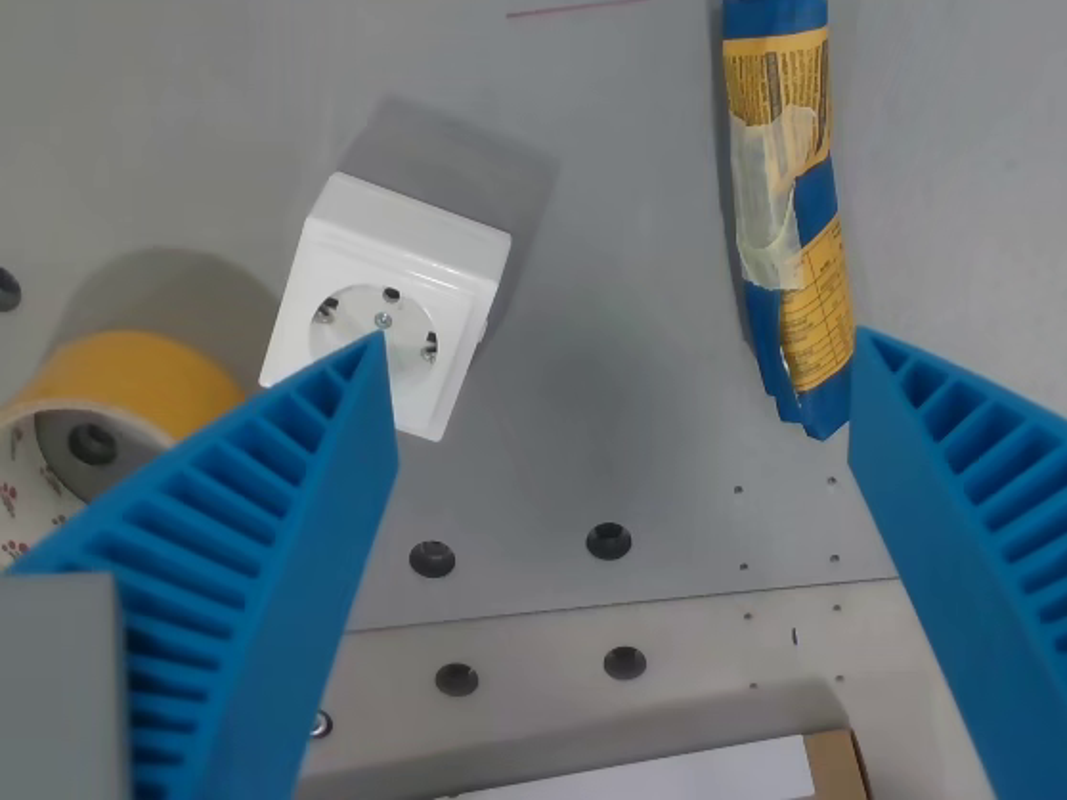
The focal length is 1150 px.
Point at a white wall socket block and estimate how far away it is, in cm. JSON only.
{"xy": [389, 303], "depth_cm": 37.3}
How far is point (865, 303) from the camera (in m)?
0.41
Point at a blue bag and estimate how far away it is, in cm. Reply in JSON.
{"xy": [788, 198], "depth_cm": 36.3}
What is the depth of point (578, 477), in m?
0.45
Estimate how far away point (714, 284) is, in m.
0.41
